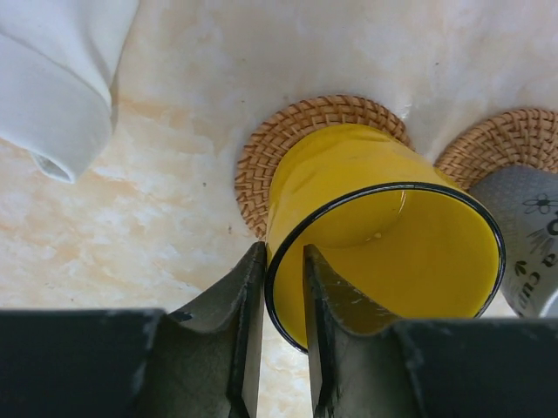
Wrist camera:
Prompt: Where does the yellow cup sit laterally compared with the fingertips? Report lengths in cm. Just the number. Use signs: + is right.
Response: +6.2

Prompt: Which of the white cloth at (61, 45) and the woven coaster at (310, 115) has the smaller distance to the fingertips?
Response: woven coaster

Prompt: Depth of the yellow cup from the viewer? Report lengths in cm. Just the number.
Response: 19.3

